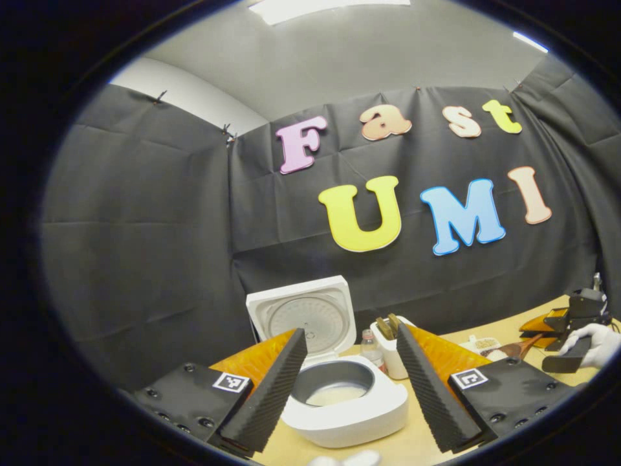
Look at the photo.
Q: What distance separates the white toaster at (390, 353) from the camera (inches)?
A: Approx. 18.4 inches.
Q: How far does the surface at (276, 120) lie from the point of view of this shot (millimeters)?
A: Approx. 1151 millimeters.
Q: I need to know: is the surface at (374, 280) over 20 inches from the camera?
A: Yes.
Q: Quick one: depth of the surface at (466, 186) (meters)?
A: Approx. 0.710 meters.
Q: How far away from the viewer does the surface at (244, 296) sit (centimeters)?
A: Approx. 104.6 centimeters.
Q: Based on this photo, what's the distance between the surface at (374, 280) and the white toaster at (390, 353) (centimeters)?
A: Approx. 40.5 centimeters.
